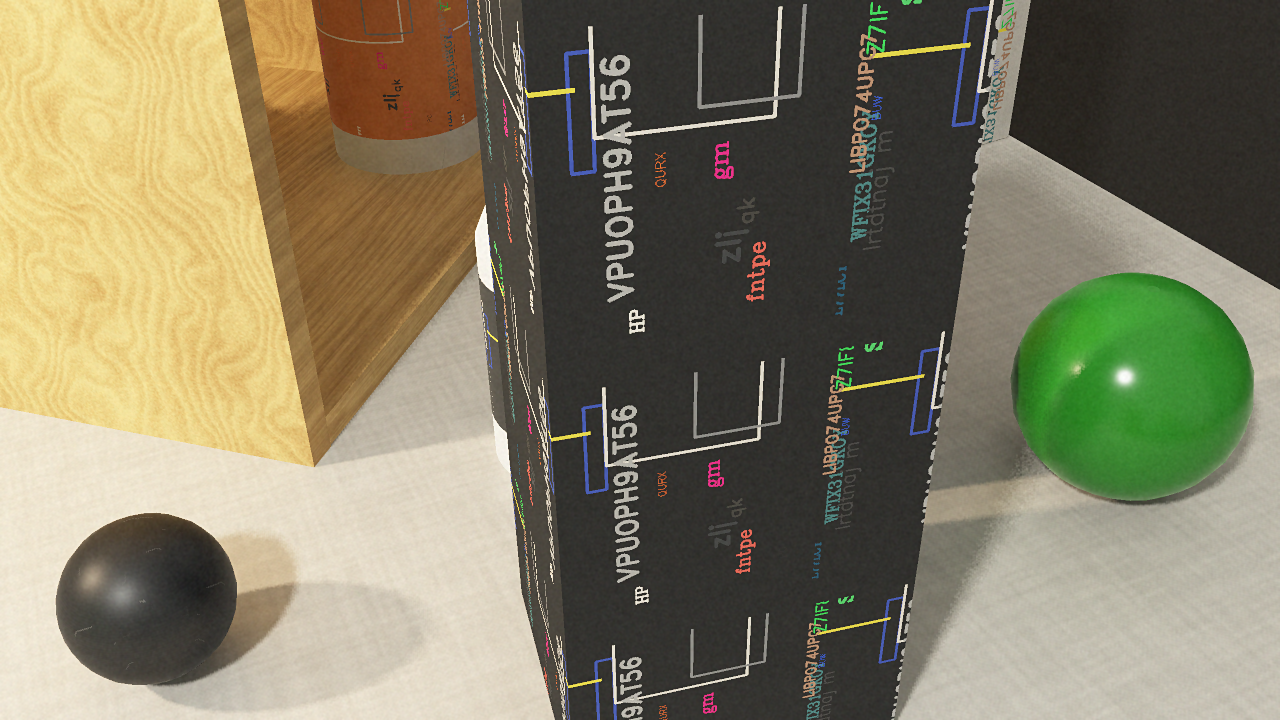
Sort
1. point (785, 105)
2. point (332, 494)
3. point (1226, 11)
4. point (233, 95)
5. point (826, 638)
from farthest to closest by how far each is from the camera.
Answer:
point (1226, 11) > point (332, 494) > point (233, 95) > point (826, 638) > point (785, 105)

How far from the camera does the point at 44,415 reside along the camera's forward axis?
390mm

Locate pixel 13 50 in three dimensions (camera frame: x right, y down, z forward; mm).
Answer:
(-157, -77, 314)

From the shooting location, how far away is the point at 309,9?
579 millimetres

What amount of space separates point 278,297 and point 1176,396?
23.2cm

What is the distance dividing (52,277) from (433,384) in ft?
0.376

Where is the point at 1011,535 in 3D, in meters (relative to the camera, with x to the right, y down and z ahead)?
(0.100, 0.047, 0.339)

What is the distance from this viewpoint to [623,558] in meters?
0.235

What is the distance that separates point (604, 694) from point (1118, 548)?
0.517ft

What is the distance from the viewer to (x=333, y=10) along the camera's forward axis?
471 mm

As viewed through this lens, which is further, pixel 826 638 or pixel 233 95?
pixel 233 95

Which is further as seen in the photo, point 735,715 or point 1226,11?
point 1226,11

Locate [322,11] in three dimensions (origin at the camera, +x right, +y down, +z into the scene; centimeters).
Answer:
(-12.0, -13.2, 47.6)

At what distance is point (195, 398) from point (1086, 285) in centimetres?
25.3

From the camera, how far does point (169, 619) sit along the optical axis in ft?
0.919

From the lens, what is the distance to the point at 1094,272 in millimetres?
453

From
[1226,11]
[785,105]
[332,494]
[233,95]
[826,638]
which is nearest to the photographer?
[785,105]

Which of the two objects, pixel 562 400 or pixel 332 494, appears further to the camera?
pixel 332 494

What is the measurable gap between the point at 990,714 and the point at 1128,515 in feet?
0.284

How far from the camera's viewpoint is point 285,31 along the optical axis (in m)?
0.589

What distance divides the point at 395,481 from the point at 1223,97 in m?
0.685

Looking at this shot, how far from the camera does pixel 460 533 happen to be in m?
0.343

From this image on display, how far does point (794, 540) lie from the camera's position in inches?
9.61
